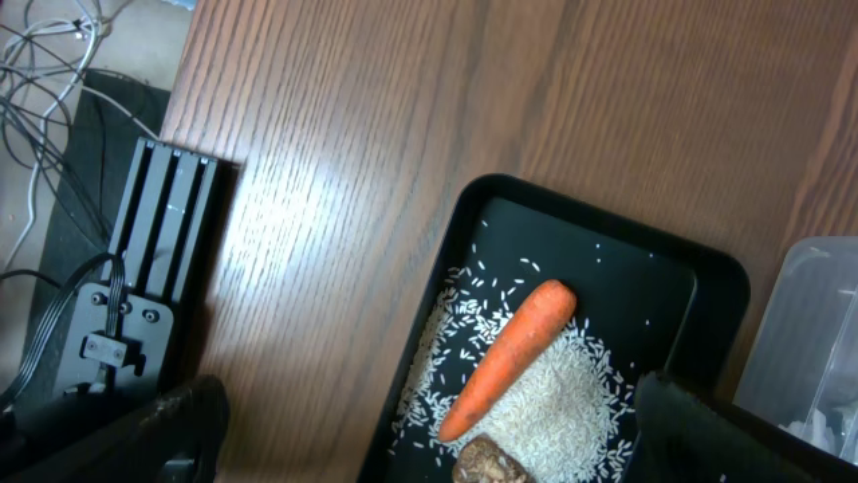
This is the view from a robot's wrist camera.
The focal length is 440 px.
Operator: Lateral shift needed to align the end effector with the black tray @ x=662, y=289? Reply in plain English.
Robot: Measured left/right from the fingertips, the black tray sits 159 millimetres right.
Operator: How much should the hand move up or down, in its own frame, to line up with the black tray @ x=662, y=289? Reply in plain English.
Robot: The up/down offset of the black tray @ x=662, y=289 from the tool axis, in gripper coordinates, is 88 millimetres down.
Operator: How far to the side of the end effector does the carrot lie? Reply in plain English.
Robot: The arm's lateral step to align the jaws with the carrot is 63 millimetres right.
